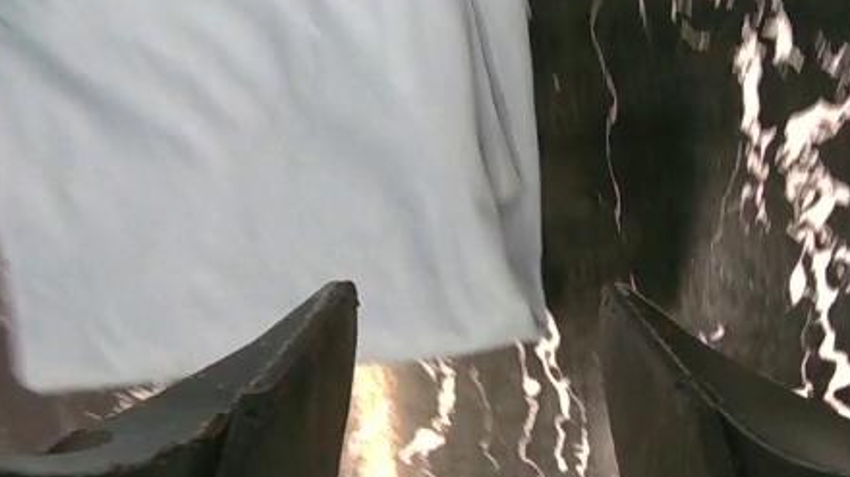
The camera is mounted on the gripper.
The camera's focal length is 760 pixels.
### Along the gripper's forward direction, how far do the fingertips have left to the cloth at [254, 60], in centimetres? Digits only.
18.7

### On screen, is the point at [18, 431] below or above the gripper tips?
below

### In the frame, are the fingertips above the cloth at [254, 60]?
no

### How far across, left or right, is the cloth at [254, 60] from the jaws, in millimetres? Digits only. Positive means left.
100

